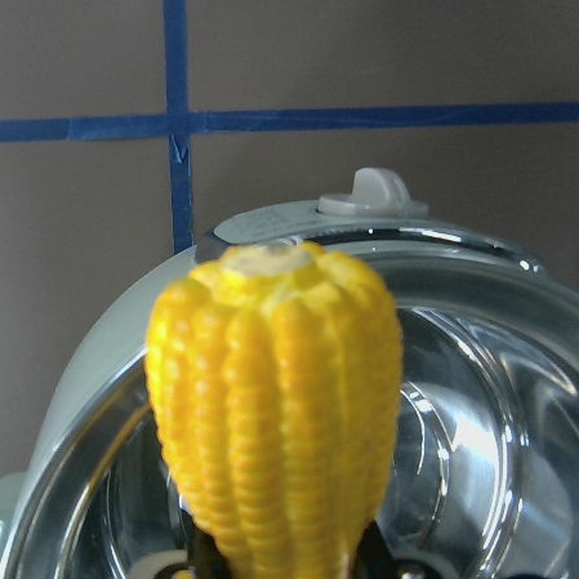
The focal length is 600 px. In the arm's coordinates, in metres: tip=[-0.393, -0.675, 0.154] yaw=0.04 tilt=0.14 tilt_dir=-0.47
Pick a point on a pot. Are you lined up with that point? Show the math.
Pot: pixel (516, 480)
Spot straight below the gripper: (277, 525)
Gap right in the picture ≈ 0.124 m
Gap up in the picture ≈ -0.037 m, after correcting for the viewing angle (in raw pixels, the point is above the landing spot)
Picture right, in the arm's axes = (cos(yaw), sin(yaw)) = (cos(0.04), sin(0.04)) = (0.999, 0.040)
Picture up, in the arm's axes = (-sin(yaw), cos(yaw)) = (-0.040, 0.999)
Move = gap right × picture right + gap up × picture up = 0.124 × (0.999, 0.040) + (-0.037) × (-0.040, 0.999) = (0.125, -0.032) m
Goal = tip + move = (-0.393, -0.675) + (0.125, -0.032) = (-0.268, -0.707) m
Distance to move = √(0.125² + (-0.032)²) = 0.129 m
Lined up (within 0.02 m)? 0.129 ≥ 0.02, so no
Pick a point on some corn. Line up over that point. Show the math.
Corn: pixel (272, 357)
Spot straight below the gripper: (277, 525)
Gap right in the picture ≈ -0.009 m
Gap up in the picture ≈ 0.057 m
Picture right, in the arm's axes = (cos(yaw), sin(yaw)) = (cos(0.04), sin(0.04)) = (0.999, 0.040)
Picture up, in the arm's axes = (-sin(yaw), cos(yaw)) = (-0.040, 0.999)
Move = gap right × picture right + gap up × picture up = -0.009 × (0.999, 0.040) + 0.057 × (-0.040, 0.999) = (-0.011, 0.057) m
Goal = tip + move = (-0.393, -0.675) + (-0.011, 0.057) = (-0.404, -0.618) m
Distance to move = √((-0.011)² + 0.057²) = 0.058 m
Lined up already (within 0.02 m)? 0.058 ≥ 0.02, so no
